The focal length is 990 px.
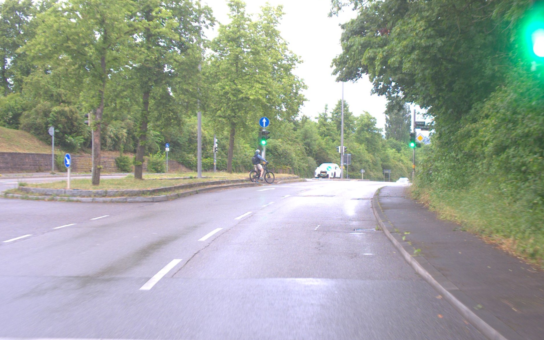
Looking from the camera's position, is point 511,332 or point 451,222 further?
point 451,222

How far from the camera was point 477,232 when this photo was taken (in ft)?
56.9

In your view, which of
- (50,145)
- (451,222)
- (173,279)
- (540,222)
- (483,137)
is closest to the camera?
(173,279)

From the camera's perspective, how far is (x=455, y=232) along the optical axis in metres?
17.8

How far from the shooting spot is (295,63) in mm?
66247

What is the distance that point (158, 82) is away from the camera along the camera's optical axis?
125ft

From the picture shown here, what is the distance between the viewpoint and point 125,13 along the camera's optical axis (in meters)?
34.1

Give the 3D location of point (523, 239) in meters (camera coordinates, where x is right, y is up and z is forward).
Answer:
(3.63, -0.99, 14.30)

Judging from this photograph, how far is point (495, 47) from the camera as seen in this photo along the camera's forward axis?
24628 millimetres

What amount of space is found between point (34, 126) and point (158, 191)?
138 feet

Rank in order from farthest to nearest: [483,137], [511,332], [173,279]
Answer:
1. [483,137]
2. [173,279]
3. [511,332]

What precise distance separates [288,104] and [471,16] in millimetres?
42357

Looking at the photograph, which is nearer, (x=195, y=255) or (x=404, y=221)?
(x=195, y=255)

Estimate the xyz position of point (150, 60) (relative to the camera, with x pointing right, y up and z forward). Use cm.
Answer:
(-418, 375, 3413)

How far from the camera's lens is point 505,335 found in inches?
310

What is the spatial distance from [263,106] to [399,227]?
38510 millimetres

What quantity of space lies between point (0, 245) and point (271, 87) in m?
42.7

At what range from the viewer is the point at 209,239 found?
57.5 feet

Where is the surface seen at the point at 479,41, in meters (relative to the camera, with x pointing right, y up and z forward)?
(5.26, 3.23, 25.18)

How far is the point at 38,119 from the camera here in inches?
2794

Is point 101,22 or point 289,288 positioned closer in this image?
point 289,288

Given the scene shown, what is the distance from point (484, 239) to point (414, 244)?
1.28 m

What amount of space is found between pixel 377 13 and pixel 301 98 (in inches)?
1356
